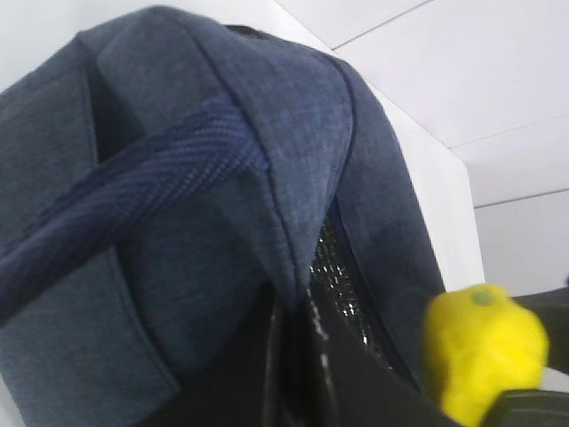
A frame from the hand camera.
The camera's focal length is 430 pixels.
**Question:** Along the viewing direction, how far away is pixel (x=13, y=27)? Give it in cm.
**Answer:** 20.7 centimeters.

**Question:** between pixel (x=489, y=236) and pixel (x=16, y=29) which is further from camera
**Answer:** Pixel (x=489, y=236).

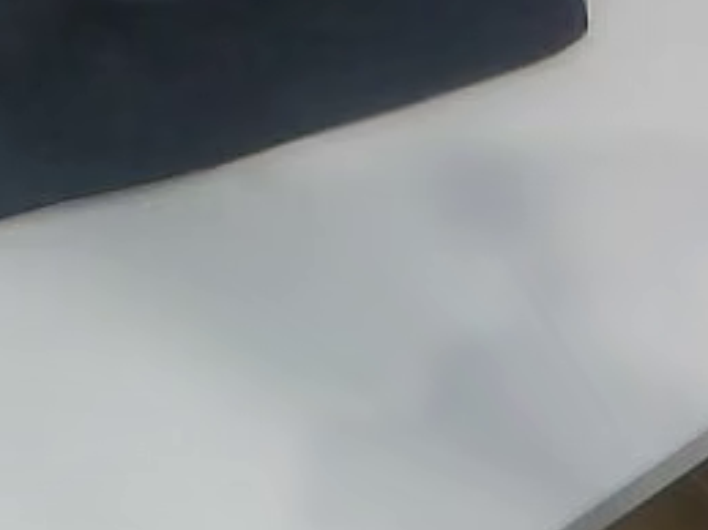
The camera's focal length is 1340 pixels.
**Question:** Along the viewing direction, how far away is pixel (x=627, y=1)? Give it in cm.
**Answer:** 44.3 centimeters.

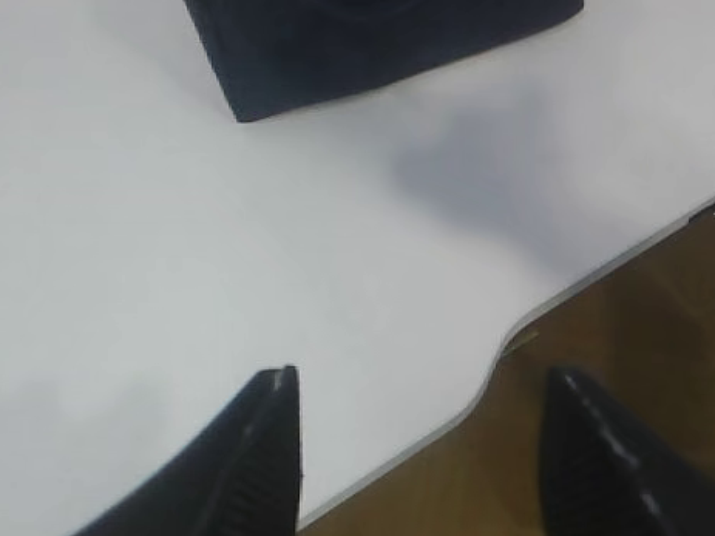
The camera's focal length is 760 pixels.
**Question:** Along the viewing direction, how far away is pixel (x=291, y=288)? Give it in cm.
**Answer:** 38.5 centimeters.

